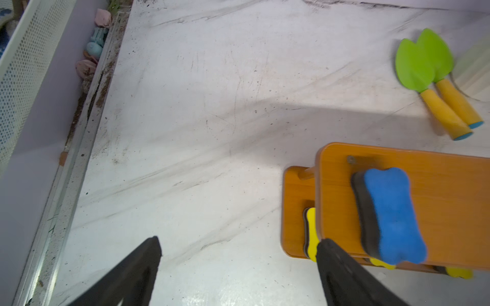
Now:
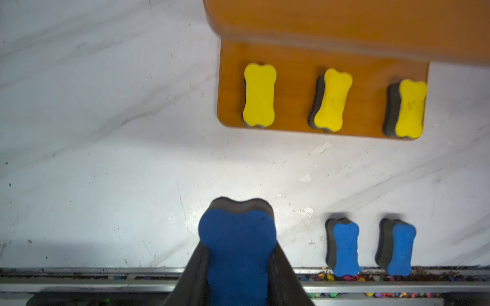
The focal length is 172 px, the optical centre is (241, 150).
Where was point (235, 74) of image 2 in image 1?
[297, 210]
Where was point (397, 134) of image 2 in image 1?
[451, 275]
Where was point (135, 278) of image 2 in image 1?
out of view
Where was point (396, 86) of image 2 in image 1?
hidden
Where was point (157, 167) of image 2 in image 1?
[227, 292]
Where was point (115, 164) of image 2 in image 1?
[192, 288]
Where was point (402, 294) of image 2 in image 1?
out of view
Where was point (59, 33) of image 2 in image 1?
[164, 174]
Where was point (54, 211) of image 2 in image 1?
out of view
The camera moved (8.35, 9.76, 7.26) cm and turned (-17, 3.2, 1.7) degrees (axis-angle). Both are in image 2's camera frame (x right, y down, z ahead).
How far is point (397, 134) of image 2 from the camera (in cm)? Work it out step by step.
Same point in image 1: (451, 275)
Lens distortion: small, but non-square pixels can throw off triangulation
Depth ≈ 22.7 cm
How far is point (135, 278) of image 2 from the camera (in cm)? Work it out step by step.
Same point in image 1: out of view, so can't triangulate
Depth ≈ 24.3 cm
